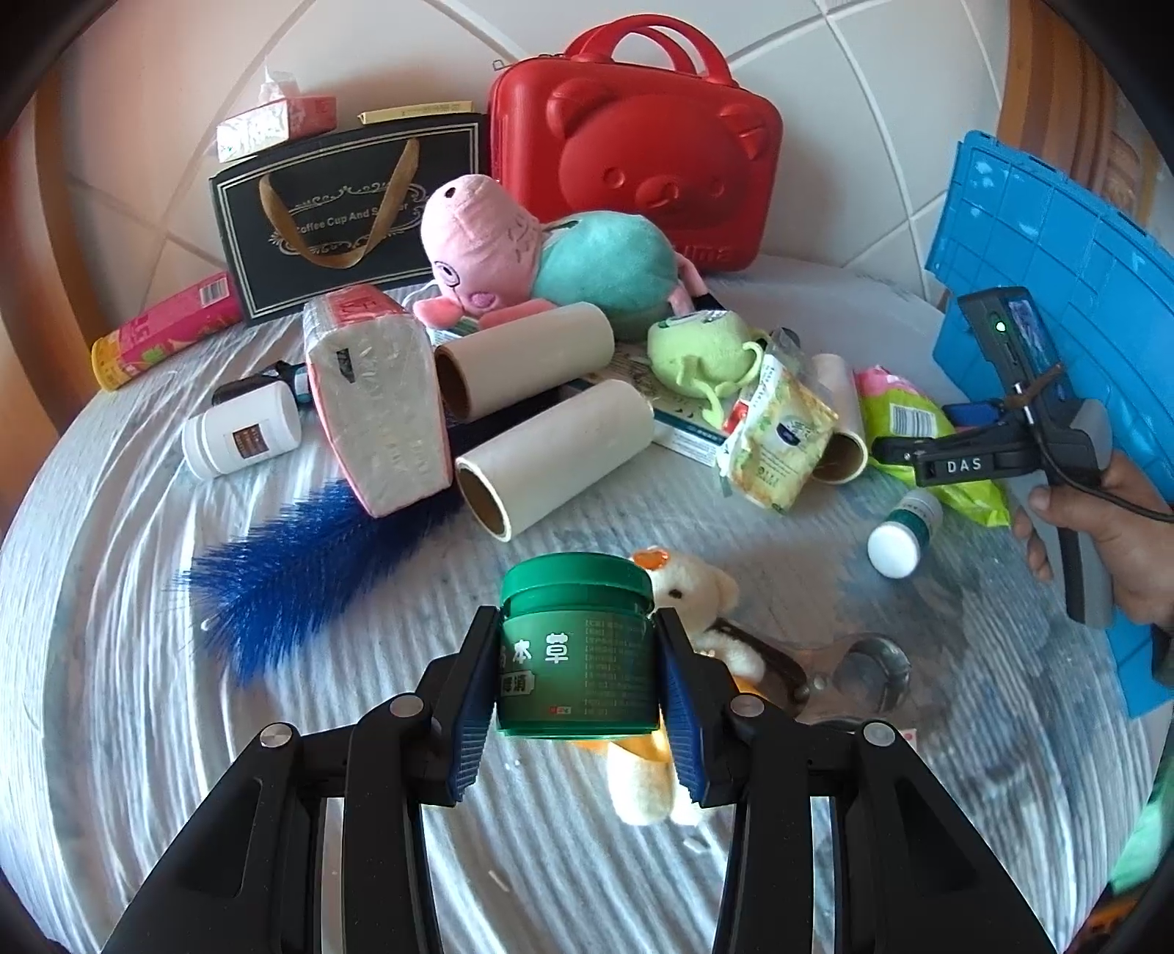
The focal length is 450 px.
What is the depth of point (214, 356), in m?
0.335
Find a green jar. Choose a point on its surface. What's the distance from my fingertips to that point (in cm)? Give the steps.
Where the fingertips would meet: at (580, 619), depth: about 13.1 cm
Green jar: at (577, 652), depth: about 9.4 cm
Ahead = object depth - fingertip depth = 9.4 - 13.1 = -3.7 cm
Right of the fingertips: about -0.1 cm
Down from the fingertips: about -0.2 cm
Total distance = sqrt(ahead^2 + right^2 + down^2) = sqrt((-3.7)^2 + (-0.1)^2 + (-0.2)^2) = 3.7 cm
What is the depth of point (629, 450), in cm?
24.5
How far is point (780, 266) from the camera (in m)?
0.549
